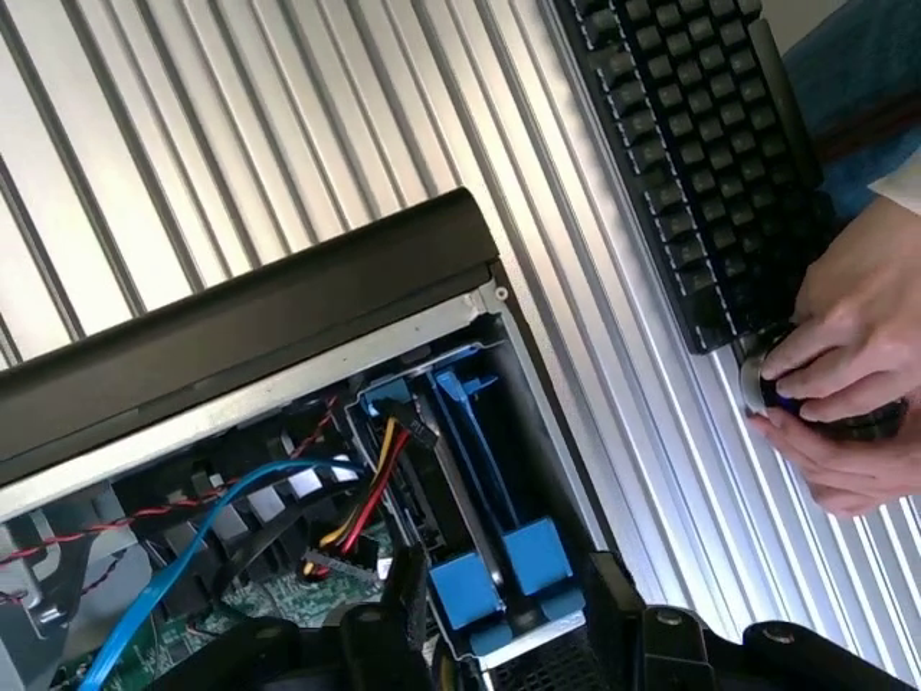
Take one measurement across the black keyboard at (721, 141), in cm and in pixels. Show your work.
Real size ≈ 12.2 cm
Edge pixels: (625, 178), (799, 112)
Apparent size = √((799 − 625)² + (178 − 112)²) = 186 px
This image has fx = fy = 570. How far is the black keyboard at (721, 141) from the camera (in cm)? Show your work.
Distance = focal length × real size / apparent size = 570 × 12.2 / 186 = 37.4 cm
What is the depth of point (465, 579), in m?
0.224
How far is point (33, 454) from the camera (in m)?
0.191
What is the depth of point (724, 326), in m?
0.374
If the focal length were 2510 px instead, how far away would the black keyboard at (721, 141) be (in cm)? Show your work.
Distance = focal length × real size / apparent size = 2510 × 12.2 / 186 = 164.6 cm
